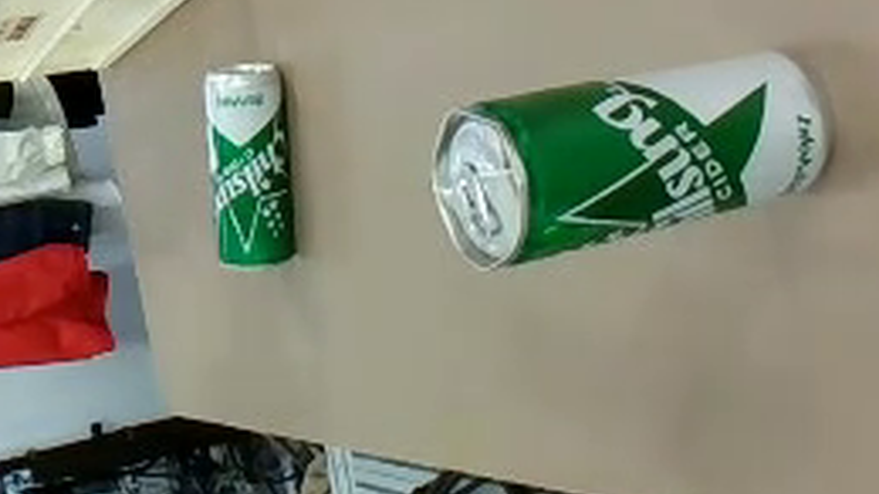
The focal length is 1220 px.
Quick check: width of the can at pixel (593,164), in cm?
4.7 centimetres

